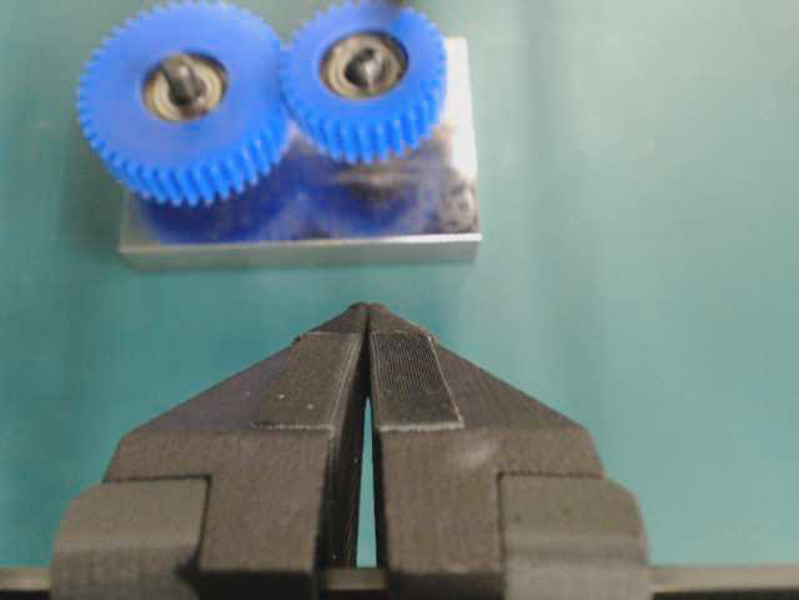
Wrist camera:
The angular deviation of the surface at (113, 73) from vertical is 87°.
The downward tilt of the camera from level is 69°.
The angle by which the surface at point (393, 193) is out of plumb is 90°.
